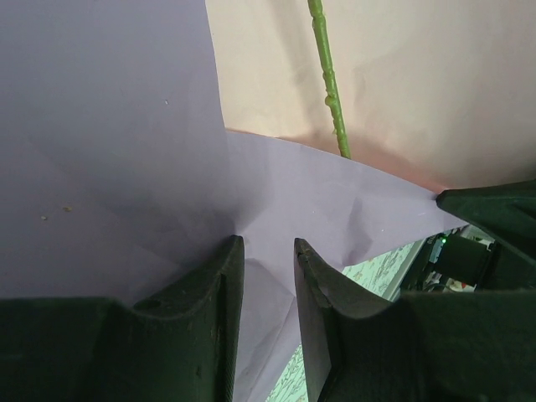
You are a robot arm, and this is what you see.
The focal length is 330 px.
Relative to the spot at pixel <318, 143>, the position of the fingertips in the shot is lower.
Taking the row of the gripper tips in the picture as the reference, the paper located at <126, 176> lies above it.
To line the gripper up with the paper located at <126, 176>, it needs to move 4 cm to the left.
